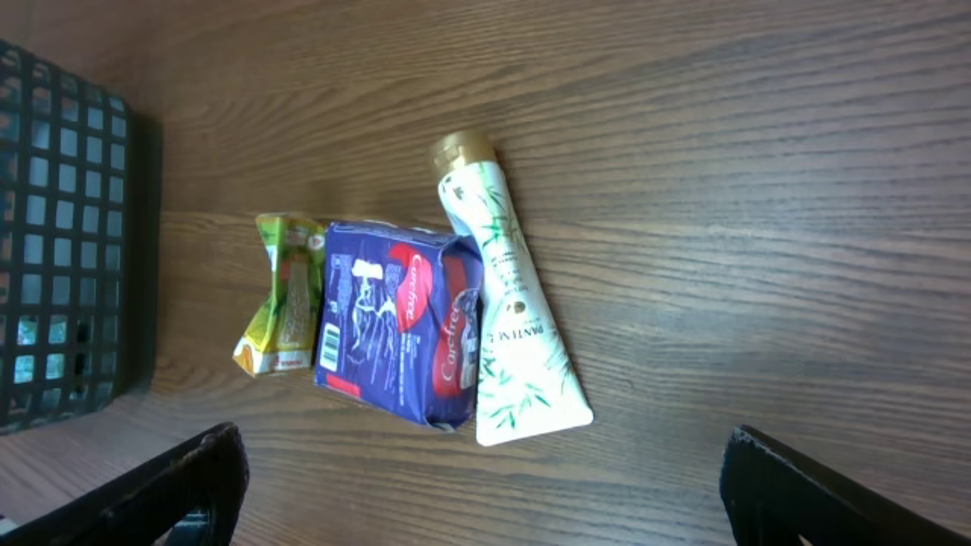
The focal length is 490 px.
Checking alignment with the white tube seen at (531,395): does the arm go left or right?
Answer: right
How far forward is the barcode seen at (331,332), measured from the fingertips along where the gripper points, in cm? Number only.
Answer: 23.5
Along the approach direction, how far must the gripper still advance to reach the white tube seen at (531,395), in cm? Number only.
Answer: 18.2
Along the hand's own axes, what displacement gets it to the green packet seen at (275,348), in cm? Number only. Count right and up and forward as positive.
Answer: -16.8, -15.0, 26.1
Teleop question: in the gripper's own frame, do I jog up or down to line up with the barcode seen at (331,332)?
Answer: down
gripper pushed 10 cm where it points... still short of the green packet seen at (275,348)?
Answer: Yep.
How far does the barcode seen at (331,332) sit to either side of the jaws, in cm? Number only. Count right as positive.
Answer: -11.1
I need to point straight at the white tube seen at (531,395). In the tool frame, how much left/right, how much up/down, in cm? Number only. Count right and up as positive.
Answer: 3.1, -13.2
